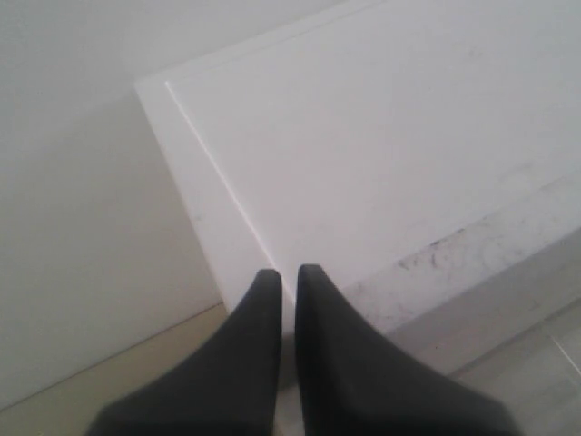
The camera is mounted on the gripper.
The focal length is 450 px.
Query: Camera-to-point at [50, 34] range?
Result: approx. 0.267 m
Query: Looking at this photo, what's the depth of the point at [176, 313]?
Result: approx. 0.419 m
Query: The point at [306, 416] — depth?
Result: approx. 0.095 m
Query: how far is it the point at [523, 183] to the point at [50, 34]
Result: approx. 0.265 m
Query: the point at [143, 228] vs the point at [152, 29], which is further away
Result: the point at [143, 228]
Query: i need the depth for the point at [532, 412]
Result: approx. 0.241 m
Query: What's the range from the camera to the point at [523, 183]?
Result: approx. 0.163 m
